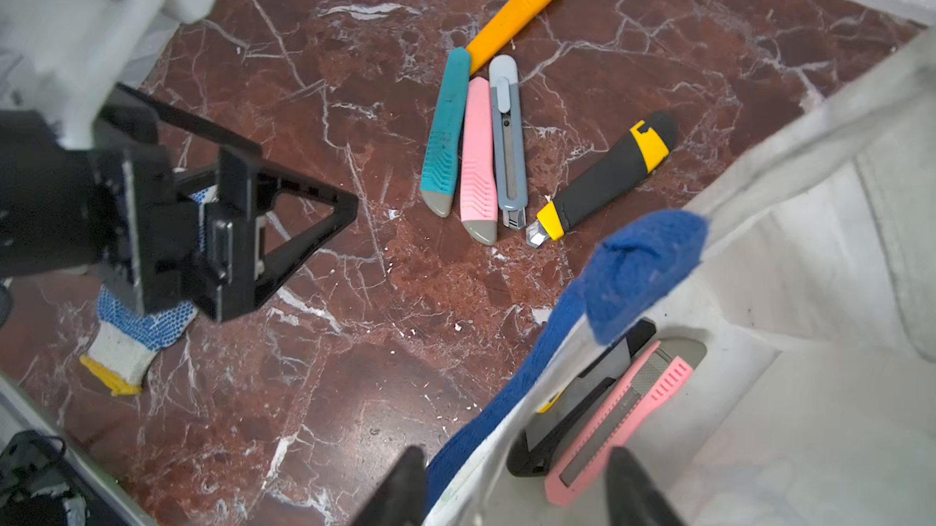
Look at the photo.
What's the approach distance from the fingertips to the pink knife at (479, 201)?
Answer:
Roughly 259 millimeters.
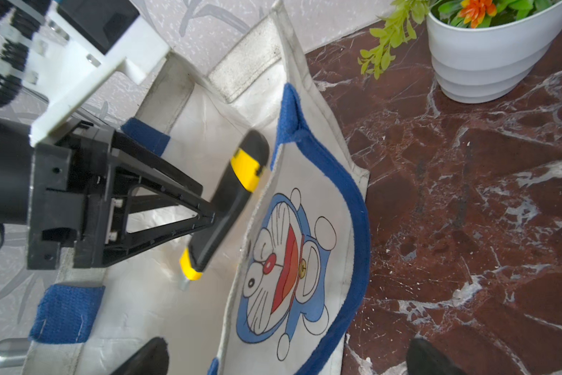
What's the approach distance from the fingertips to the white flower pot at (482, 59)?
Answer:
Roughly 228 millimeters.
